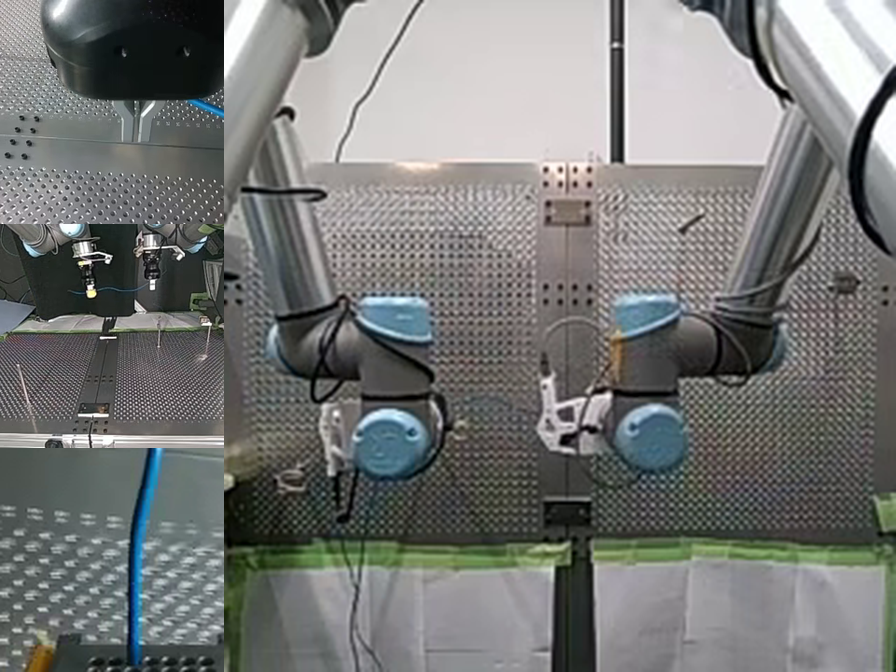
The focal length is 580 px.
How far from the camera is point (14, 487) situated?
1.456 ft

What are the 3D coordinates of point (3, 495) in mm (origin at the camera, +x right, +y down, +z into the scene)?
(-81, -48, 446)

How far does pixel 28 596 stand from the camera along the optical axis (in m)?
0.467

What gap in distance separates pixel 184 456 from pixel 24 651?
0.659 feet

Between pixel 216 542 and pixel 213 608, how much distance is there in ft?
0.177

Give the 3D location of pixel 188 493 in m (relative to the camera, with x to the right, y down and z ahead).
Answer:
(0.057, -0.049, 0.436)

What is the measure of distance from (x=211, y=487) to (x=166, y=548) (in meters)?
0.057

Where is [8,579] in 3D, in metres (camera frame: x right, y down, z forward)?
(-0.081, 0.015, 0.463)

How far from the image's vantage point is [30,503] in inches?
17.56

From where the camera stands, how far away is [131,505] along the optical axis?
1.449 feet

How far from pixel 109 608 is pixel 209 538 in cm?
9.6

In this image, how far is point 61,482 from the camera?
1.444 feet

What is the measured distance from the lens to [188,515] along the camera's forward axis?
1.443 ft

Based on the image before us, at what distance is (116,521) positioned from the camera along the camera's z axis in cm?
44.5

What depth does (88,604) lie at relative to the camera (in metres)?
0.464

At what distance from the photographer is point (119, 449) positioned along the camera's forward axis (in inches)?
16.97
